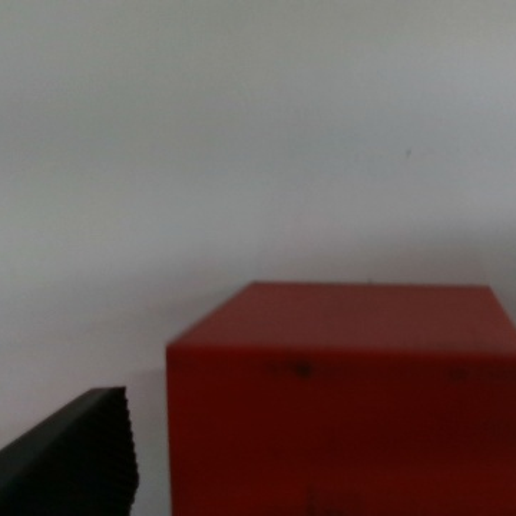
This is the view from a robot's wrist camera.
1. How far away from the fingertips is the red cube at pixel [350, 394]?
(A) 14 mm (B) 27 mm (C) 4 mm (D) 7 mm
(B)
